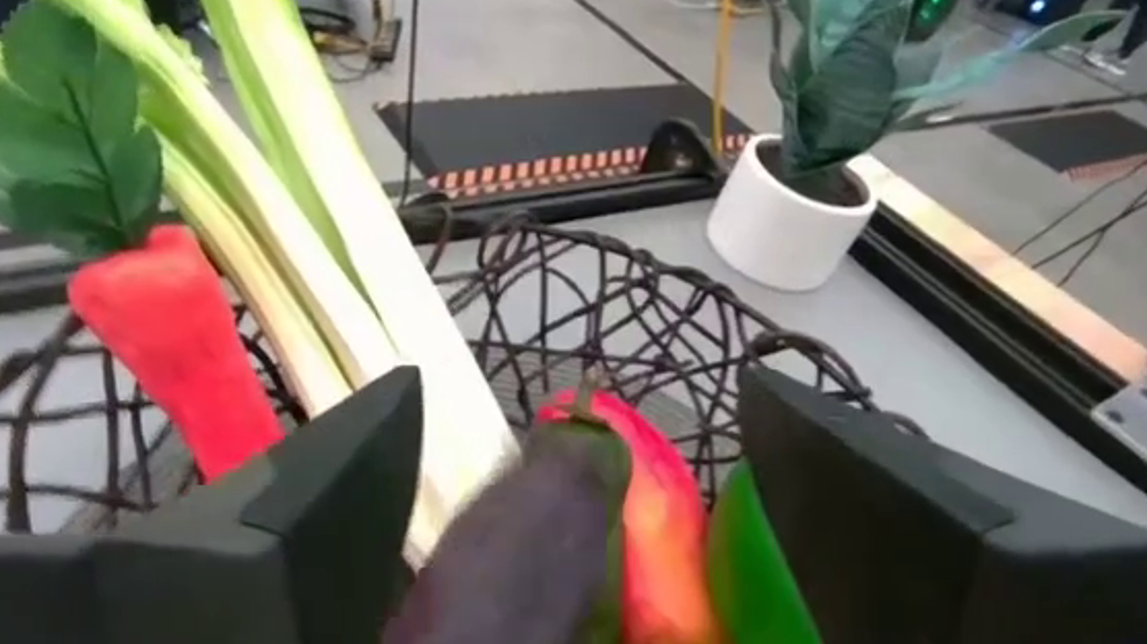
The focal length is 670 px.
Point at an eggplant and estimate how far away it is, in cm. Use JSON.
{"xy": [518, 525], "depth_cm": 18.3}
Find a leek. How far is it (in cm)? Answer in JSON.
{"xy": [333, 236], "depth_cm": 23.0}
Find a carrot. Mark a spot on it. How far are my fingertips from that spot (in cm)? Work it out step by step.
Where the fingertips would meet: pixel (575, 402), depth ≈ 11.0 cm
Carrot: pixel (178, 353), depth ≈ 19.1 cm
Forward = object depth − fingertip depth = 19.1 − 11.0 = 8.1 cm
Right of the fingertips ≈ -10.6 cm
Down from the fingertips ≈ 0.1 cm
Total distance = √(forward² + right² + down²) = √(8.1² + (-10.6)² + 0.1²) = 13.3 cm
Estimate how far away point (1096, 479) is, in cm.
40.4
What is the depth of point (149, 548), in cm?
4.2
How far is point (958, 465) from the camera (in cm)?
7.0
